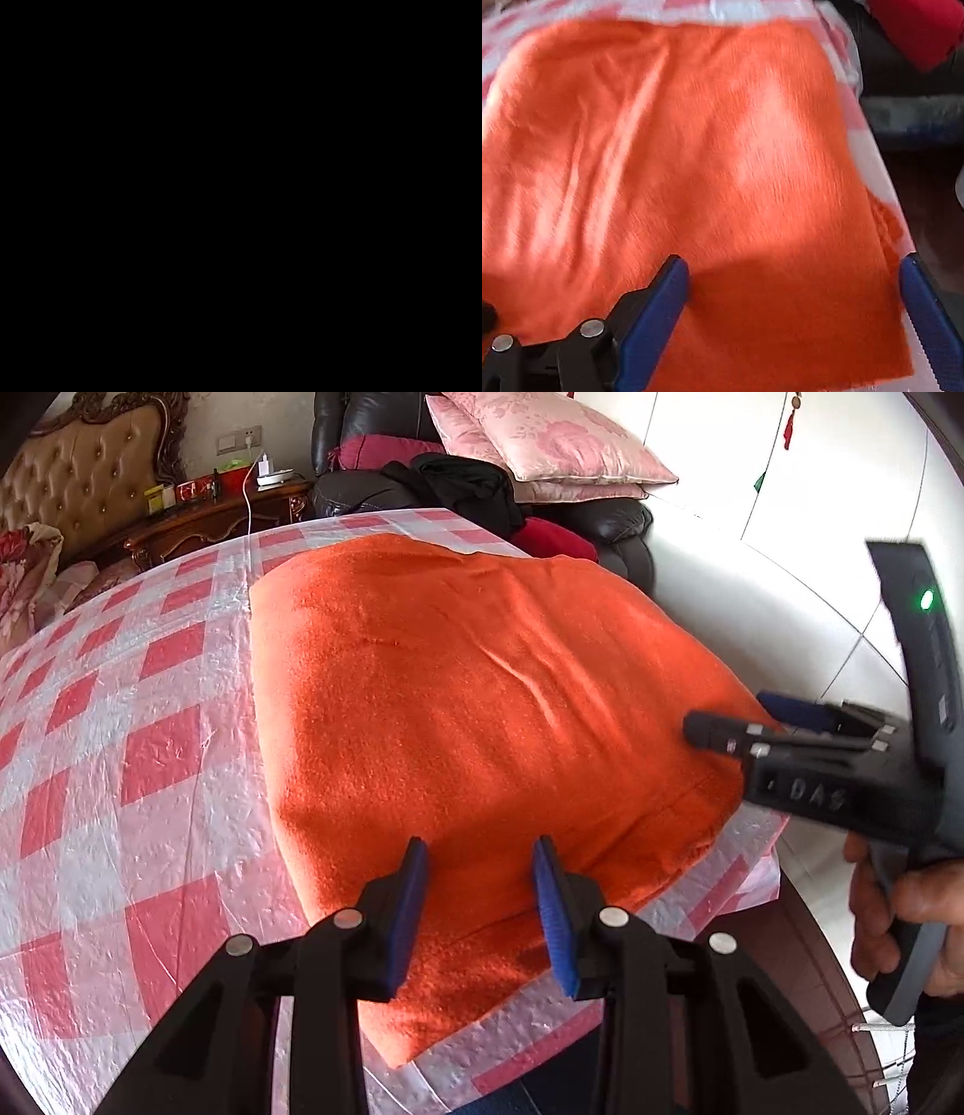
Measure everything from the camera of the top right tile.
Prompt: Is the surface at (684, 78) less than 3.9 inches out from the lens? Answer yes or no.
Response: No.

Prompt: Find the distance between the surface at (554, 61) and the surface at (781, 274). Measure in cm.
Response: About 20.2 centimetres.

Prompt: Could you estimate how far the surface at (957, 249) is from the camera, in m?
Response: Close to 0.730 metres.

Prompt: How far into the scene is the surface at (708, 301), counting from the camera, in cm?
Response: The depth is 11.8 centimetres.

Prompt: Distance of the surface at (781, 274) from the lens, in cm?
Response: I'd say 11.4 centimetres.

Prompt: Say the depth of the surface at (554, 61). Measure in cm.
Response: Roughly 20.3 centimetres from the viewpoint.

